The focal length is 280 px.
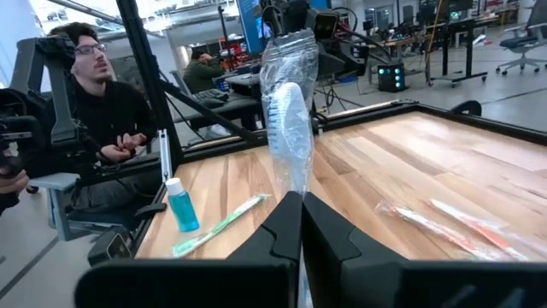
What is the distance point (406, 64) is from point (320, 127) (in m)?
6.000

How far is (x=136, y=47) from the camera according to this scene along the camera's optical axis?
68.0cm

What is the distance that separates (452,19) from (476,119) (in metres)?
5.036

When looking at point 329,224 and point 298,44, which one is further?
point 298,44

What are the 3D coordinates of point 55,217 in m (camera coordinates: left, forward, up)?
(1.057, 1.339, -0.303)

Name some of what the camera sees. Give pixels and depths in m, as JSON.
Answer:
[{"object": "plastic-wrapped toothbrush", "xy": [289, 128], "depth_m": 0.118}]

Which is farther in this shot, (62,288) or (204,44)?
(204,44)

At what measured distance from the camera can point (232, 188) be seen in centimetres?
58.0

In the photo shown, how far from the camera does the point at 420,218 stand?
37.4 centimetres

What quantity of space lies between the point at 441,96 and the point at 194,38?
13.715 feet

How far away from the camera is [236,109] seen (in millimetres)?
1186

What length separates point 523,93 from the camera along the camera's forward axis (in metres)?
3.661

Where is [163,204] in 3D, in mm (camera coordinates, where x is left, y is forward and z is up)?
(221, 557, -98)

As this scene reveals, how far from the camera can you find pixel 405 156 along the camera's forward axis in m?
0.567

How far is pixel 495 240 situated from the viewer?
31.5 cm

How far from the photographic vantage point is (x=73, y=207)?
1373mm

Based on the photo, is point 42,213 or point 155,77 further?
point 42,213

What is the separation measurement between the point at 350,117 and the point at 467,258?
0.586 meters
